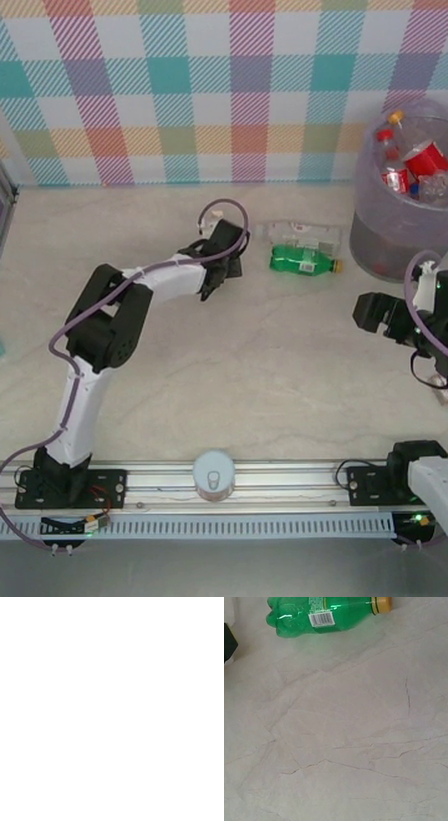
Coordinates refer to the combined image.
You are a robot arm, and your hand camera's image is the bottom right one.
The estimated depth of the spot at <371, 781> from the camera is 310 mm.
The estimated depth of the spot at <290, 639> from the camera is 415 mm.
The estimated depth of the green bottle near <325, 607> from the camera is 330 mm.
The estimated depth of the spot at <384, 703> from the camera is 327 mm.
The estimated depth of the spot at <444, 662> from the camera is 310 mm.
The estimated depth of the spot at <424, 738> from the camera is 298 mm.
